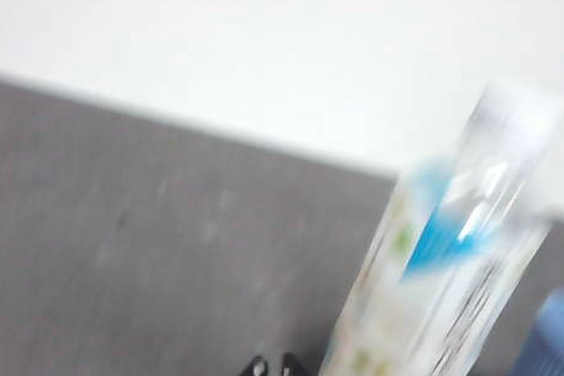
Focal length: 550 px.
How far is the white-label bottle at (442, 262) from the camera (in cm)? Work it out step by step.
True size: about 6.2 cm
Edges: (379, 226), (508, 300)
Size in pixels = sqrt((508 - 379)^2 + (300 - 226)^2) = 149 px
Depth = focal length * true size / size in pixels = 550 * 6.2 / 149 = 22.9 cm
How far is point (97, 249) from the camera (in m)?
0.430
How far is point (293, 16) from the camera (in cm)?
66.2
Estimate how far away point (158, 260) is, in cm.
44.1
